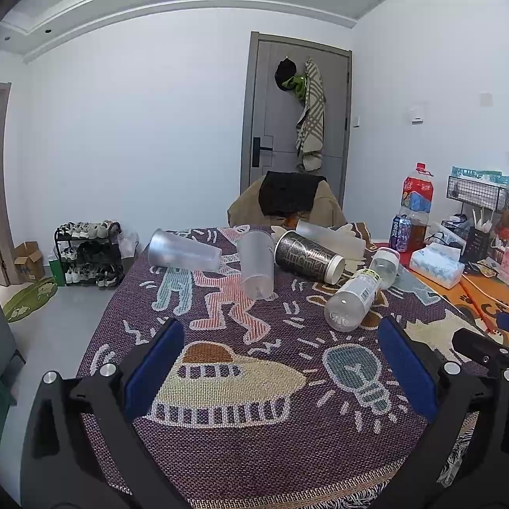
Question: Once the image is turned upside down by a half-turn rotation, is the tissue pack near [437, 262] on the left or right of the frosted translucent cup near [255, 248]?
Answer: Left.

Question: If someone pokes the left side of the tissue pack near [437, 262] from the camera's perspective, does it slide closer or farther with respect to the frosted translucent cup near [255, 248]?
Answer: Farther.

